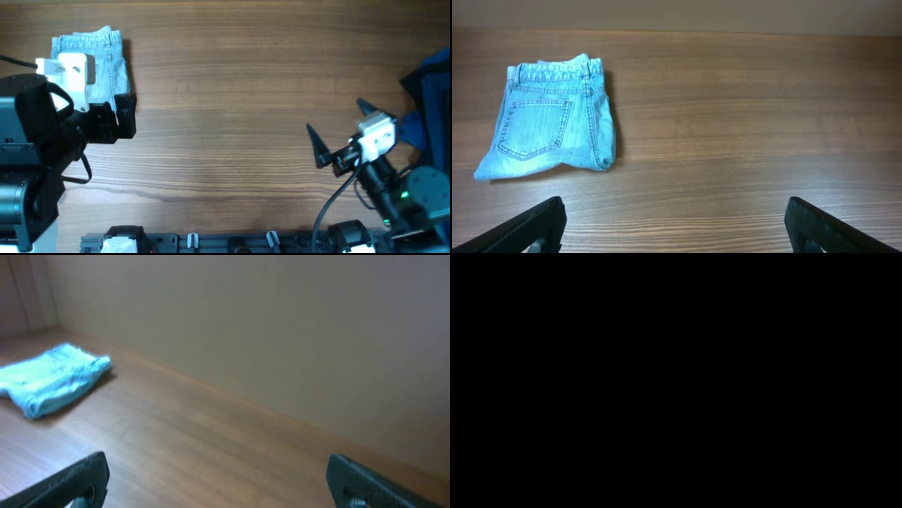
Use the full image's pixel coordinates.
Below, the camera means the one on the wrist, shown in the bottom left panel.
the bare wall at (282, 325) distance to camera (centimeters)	58.3
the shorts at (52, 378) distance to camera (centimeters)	58.6
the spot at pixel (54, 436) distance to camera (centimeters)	50.2
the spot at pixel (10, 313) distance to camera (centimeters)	80.2
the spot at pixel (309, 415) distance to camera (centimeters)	66.7
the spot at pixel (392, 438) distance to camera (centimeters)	59.6
